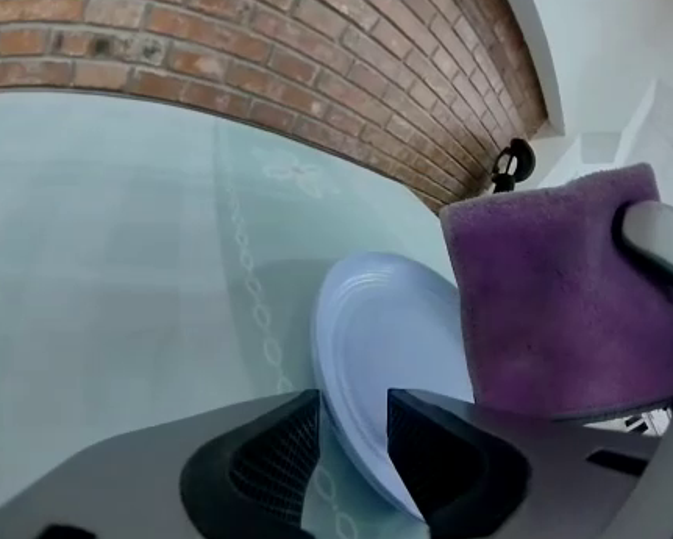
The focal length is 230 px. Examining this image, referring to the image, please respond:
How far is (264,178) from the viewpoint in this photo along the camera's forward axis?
31.2 centimetres

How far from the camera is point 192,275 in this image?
0.522ft

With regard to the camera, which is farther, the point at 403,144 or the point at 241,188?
the point at 403,144

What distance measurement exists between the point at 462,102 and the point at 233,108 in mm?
704

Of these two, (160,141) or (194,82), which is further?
(194,82)

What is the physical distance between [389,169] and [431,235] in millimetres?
352

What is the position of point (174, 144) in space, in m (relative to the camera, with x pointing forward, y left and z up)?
(0.265, 0.221, 0.168)

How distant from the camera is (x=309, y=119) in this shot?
20.38 inches

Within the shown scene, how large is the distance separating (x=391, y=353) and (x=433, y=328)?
7.3 cm

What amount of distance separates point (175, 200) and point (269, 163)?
0.191m

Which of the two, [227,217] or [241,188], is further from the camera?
[241,188]

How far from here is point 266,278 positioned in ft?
0.631

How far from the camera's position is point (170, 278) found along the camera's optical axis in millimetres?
148

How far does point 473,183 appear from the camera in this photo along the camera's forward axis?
99.3 cm

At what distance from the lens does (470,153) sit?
83.0 centimetres

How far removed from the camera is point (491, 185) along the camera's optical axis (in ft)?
3.499

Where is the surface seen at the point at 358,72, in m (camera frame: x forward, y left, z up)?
(0.468, -0.044, 0.474)

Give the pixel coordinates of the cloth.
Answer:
(559, 291)
